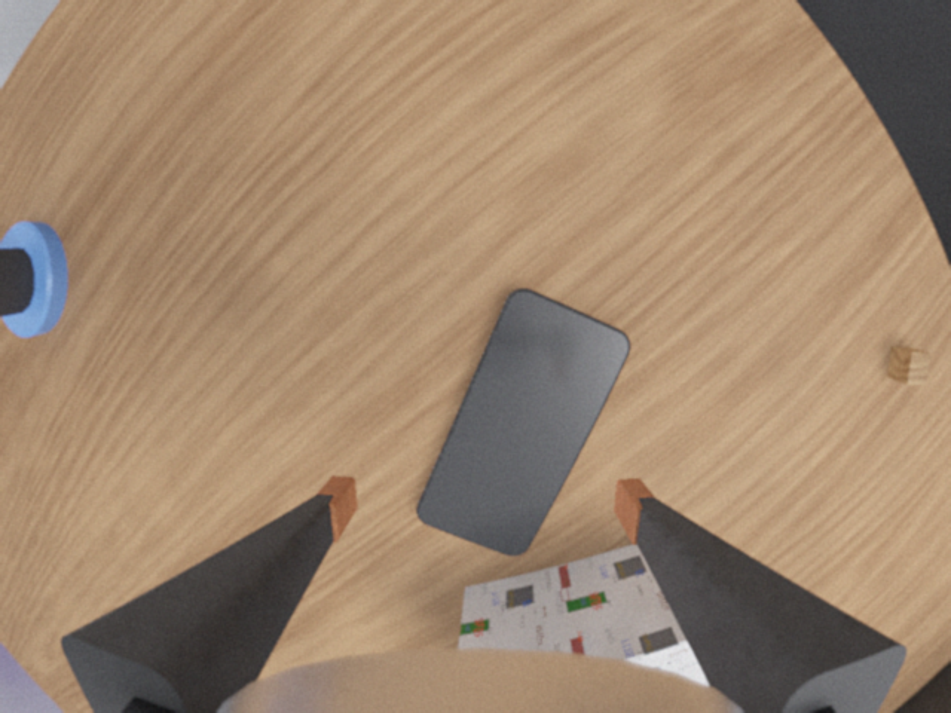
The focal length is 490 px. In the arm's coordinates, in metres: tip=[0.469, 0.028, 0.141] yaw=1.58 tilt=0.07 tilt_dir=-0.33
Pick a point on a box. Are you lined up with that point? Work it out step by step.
Box: at (581, 614)
Going straight down, the gripper lands at: (491, 413)
Gap right in the picture ≈ 0.052 m
Gap up in the picture ≈ -0.102 m
Picture right, in the arm's axes = (cos(yaw), sin(yaw)) = (cos(1.58), sin(1.58)) = (-0.009, 1.000)
Picture up, in the arm's axes = (-sin(yaw), cos(yaw)) = (-1.000, -0.009)
Move = gap right × picture right + gap up × picture up = 0.052 × (-0.009, 1.000) + (-0.102) × (-1.000, -0.009) = (0.102, 0.053) m
New position = tip + move = (0.469, 0.028) + (0.102, 0.053) = (0.571, 0.081) m
Distance to move = √(0.102² + 0.053²) = 0.115 m
Lined up (within 0.02 m)? 0.115 ≥ 0.02, so no
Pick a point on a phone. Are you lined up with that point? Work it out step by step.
Phone: at (522, 422)
Going straight down, the gripper lands at: (491, 413)
Gap right in the picture ≈ 0.017 m
Gap up in the picture ≈ -0.005 m
Picture right, in the arm's axes = (cos(yaw), sin(yaw)) = (cos(1.58), sin(1.58)) = (-0.009, 1.000)
Picture up, in the arm's axes = (-sin(yaw), cos(yaw)) = (-1.000, -0.009)
Move = gap right × picture right + gap up × picture up = 0.017 × (-0.009, 1.000) + (-0.005) × (-1.000, -0.009) = (0.005, 0.017) m
New position = tip + move = (0.469, 0.028) + (0.005, 0.017) = (0.474, 0.045) m
Distance to move = √(0.005² + 0.017²) = 0.018 m
Lined up (within 0.02 m)? 0.018 < 0.02, so yes
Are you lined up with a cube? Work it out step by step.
Cube: at (908, 366)
Going straight down, the gripper lands at: (491, 413)
Gap right in the picture ≈ 0.279 m
Gap up in the picture ≈ 0.031 m
Picture right, in the arm's axes = (cos(yaw), sin(yaw)) = (cos(1.58), sin(1.58)) = (-0.009, 1.000)
Picture up, in the arm's axes = (-sin(yaw), cos(yaw)) = (-1.000, -0.009)
Move = gap right × picture right + gap up × picture up = 0.279 × (-0.009, 1.000) + 0.031 × (-1.000, -0.009) = (-0.034, 0.279) m
New position = tip + move = (0.469, 0.028) + (-0.034, 0.279) = (0.435, 0.307) m
Distance to move = √((-0.034)² + 0.279²) = 0.281 m
Lined up (within 0.02 m)? 0.281 ≥ 0.02, so no
